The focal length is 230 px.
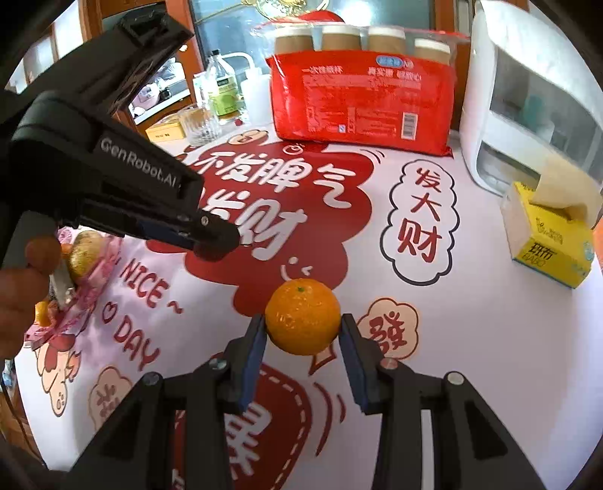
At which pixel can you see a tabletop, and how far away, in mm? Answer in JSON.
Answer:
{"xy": [471, 339], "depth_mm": 141}

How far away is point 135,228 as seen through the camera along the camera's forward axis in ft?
0.413

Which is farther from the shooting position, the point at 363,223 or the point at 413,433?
the point at 363,223

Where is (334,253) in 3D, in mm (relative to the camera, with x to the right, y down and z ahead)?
(29, -6, 207)

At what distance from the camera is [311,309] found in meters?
0.110

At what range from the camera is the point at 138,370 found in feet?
0.500

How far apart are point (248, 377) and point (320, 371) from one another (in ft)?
0.288

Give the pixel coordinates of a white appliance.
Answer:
(528, 98)

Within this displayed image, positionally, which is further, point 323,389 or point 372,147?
point 372,147

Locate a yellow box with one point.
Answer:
(550,248)

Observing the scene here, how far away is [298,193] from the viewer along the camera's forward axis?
263mm

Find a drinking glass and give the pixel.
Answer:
(200, 124)

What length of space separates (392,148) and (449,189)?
4.59 inches

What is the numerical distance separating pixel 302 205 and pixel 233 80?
0.425 m

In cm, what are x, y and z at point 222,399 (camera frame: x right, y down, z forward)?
(-2.6, 4.5, 6.1)

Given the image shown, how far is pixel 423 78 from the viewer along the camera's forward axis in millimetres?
204

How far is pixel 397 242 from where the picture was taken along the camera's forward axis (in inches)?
8.12

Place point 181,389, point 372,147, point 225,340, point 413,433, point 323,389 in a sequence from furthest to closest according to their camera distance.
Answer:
point 372,147, point 225,340, point 323,389, point 181,389, point 413,433

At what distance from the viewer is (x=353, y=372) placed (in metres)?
0.083

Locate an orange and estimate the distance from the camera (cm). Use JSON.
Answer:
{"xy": [302, 317], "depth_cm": 10.9}

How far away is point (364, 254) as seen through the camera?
0.203 m

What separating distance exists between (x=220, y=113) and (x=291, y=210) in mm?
402
